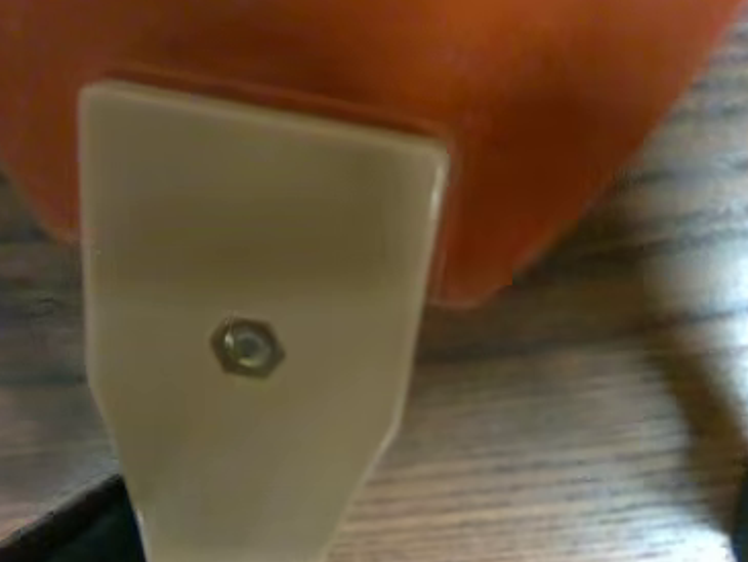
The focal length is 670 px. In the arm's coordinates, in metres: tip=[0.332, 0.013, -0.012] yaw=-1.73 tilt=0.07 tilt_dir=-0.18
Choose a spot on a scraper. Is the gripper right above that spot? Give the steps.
Scraper: at (304, 138)
Spot straight below the gripper: (439, 493)
Gap right in the image ≈ -0.012 m
Gap up in the image ≈ 0.055 m
Image right, in the arm's axes = (cos(yaw), sin(yaw)) = (cos(-1.73), sin(-1.73)) = (-0.159, -0.987)
Image up, in the arm's axes = (-sin(yaw), cos(yaw)) = (0.987, -0.159)
Move = gap right × image right + gap up × image up = -0.012 × (-0.159, -0.987) + 0.055 × (0.987, -0.159) = (0.056, 0.003) m
New position = tip + move = (0.332, 0.013) + (0.056, 0.003) = (0.388, 0.016) m
Distance to move = √(0.056² + 0.003²) = 0.056 m
Lined up (within 0.02 m)? 0.056 ≥ 0.02, so no
